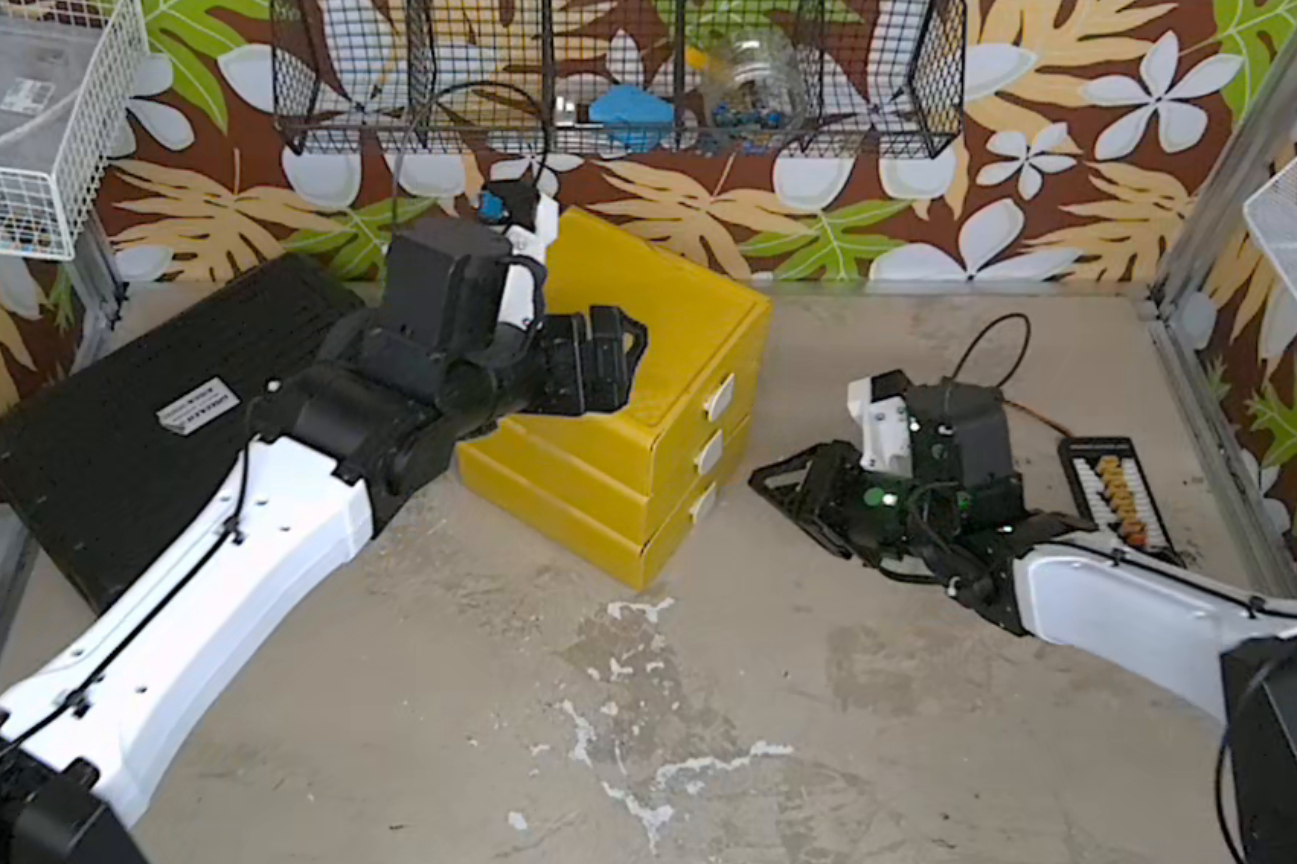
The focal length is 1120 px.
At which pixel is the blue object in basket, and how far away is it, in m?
(636, 119), 0.957 m
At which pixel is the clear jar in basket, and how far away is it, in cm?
(756, 92), 99.5 cm
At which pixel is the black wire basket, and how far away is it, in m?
(451, 29), 0.992 m
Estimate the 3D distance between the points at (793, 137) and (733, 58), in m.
0.086
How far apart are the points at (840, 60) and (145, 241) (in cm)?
75.6
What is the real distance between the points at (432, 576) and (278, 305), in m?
0.330
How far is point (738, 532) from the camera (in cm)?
103.3
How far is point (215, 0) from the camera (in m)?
1.001
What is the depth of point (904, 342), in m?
1.205
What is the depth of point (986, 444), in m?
0.735
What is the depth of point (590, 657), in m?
0.959
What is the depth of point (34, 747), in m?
0.434
